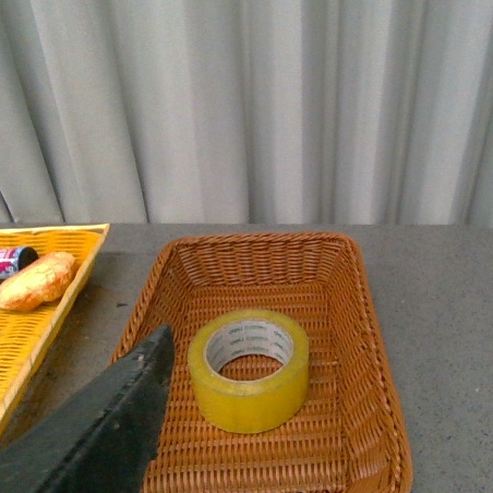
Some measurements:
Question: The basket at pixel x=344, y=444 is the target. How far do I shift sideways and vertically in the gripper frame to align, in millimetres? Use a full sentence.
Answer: To line the gripper up with the basket at pixel x=344, y=444 in its own frame, it should move 31 mm to the right and 265 mm down.

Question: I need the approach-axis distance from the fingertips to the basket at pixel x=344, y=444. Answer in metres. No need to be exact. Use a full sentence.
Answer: The gripper's remaining advance to be level with the basket at pixel x=344, y=444 is 0.15 m.

